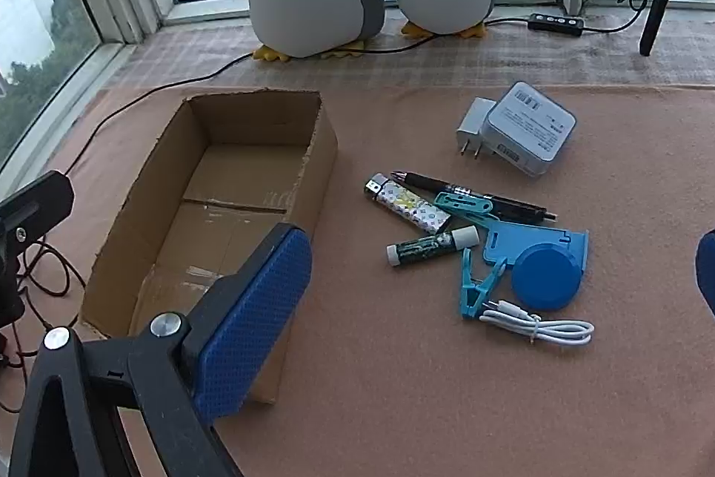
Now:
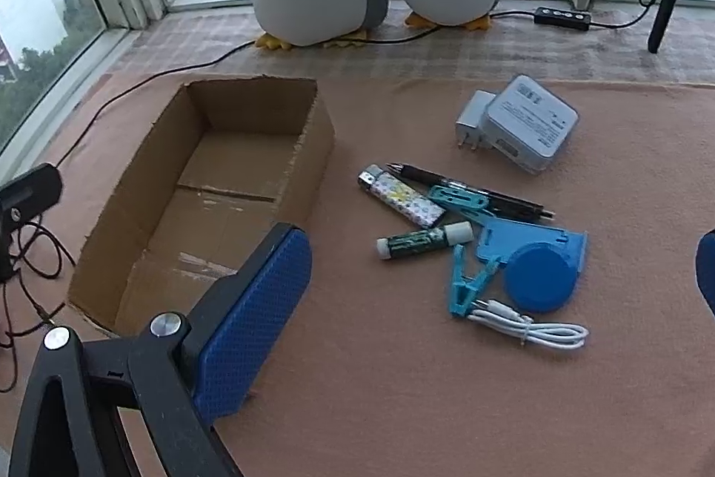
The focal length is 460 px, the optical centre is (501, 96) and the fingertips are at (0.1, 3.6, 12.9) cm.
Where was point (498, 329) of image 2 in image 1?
[509, 328]
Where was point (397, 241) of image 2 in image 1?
[406, 247]
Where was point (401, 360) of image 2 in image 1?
[414, 362]
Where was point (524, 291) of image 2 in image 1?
[531, 291]
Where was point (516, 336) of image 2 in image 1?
[526, 334]
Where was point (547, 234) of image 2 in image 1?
[551, 235]
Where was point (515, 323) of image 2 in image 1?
[525, 321]
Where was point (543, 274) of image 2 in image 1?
[549, 273]
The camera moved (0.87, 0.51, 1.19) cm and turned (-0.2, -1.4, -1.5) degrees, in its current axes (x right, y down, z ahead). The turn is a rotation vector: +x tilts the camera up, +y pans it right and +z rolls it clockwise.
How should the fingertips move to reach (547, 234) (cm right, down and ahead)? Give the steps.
Match in image 1: (551, 235)
Lens distortion: too large to triangulate
Depth ≈ 33.0 cm
Right of the camera ≈ 3.4 cm
Down from the camera ≈ 10.3 cm
Offset = (right, down, depth) − fingertips = (3.4, 10.3, 33.0) − (0.1, 3.6, 12.9) = (3.3, 6.7, 20.1) cm
Between the fingers? no
